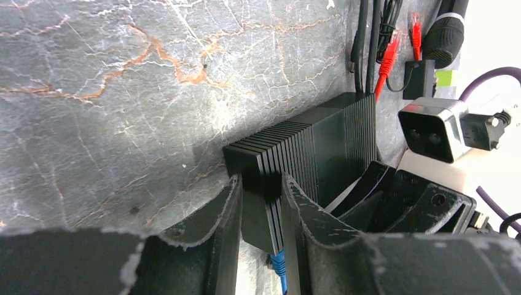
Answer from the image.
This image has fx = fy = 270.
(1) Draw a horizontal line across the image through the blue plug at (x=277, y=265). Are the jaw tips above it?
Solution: yes
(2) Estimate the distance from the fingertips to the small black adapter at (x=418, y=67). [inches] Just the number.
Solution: 11.1
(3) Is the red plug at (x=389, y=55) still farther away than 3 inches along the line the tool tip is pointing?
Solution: yes
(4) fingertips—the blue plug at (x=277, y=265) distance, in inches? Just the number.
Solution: 2.9
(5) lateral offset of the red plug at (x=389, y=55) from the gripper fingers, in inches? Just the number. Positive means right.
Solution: +4.6
